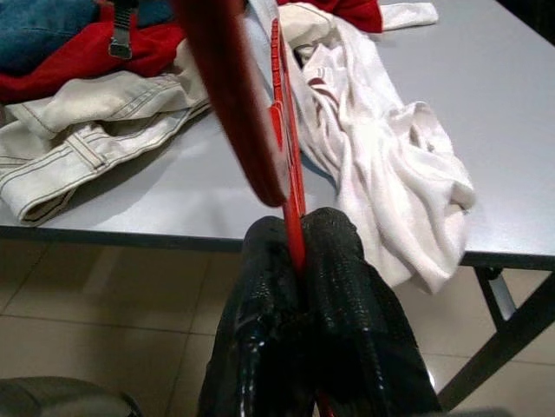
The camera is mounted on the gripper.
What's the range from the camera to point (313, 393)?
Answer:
61 mm
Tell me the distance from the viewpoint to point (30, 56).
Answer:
317 mm
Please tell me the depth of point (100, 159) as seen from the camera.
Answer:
269 mm
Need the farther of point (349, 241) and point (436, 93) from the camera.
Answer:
point (436, 93)
